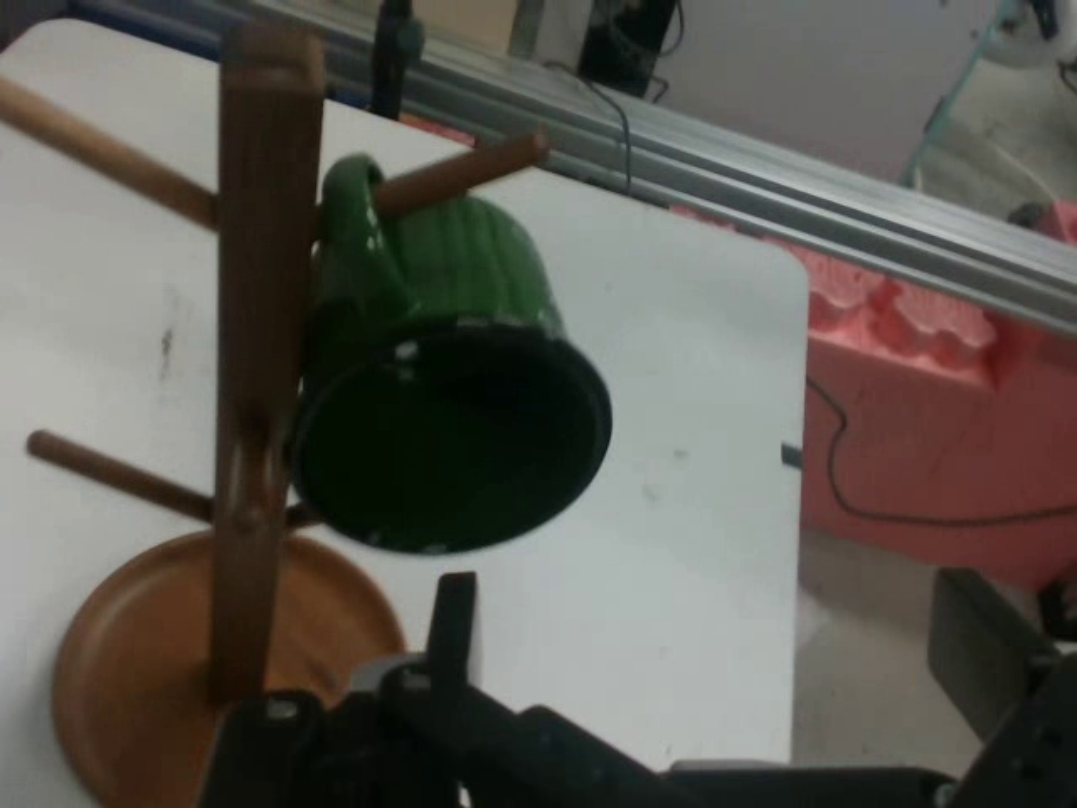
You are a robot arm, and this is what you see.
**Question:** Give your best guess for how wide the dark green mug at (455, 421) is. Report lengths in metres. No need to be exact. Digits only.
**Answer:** 0.08

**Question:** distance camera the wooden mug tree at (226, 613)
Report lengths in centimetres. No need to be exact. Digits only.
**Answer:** 38

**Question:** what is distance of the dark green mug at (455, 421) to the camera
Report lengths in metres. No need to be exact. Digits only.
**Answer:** 0.34

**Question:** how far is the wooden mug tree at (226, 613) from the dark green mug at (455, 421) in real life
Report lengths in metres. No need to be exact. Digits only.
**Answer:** 0.12

